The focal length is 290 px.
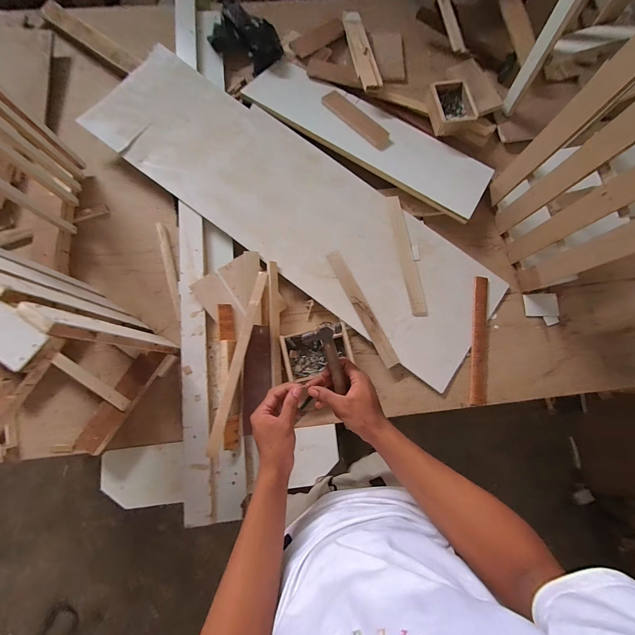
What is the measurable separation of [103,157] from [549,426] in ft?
6.422

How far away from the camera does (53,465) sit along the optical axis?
4.304 feet

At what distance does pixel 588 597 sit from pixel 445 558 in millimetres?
143

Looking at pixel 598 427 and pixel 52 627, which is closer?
pixel 52 627

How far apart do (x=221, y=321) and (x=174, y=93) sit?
0.597 m

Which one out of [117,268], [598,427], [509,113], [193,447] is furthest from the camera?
[598,427]

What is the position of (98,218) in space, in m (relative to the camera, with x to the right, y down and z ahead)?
(-0.523, -0.236, 0.684)

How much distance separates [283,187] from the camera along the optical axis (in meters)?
0.693

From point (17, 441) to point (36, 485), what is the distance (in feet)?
3.507

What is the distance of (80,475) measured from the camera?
1310 mm

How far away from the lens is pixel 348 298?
66.1 cm

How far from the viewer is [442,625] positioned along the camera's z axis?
0.798ft

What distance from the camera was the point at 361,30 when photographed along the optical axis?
788 millimetres

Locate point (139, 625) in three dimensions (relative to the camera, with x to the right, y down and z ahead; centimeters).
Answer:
(-72.5, 125.7, 117.1)

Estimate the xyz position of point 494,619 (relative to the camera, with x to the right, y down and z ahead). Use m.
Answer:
(0.144, 0.246, 0.233)

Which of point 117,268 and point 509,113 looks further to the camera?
point 509,113

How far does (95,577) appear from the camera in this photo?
1239 millimetres

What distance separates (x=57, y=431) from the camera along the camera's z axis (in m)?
0.605

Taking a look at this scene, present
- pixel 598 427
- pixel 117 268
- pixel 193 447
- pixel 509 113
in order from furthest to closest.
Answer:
pixel 598 427 → pixel 509 113 → pixel 117 268 → pixel 193 447

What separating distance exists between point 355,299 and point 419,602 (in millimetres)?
497

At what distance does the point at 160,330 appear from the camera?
2.188 feet

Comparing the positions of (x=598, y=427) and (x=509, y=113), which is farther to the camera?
(x=598, y=427)

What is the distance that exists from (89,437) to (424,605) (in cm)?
63.5
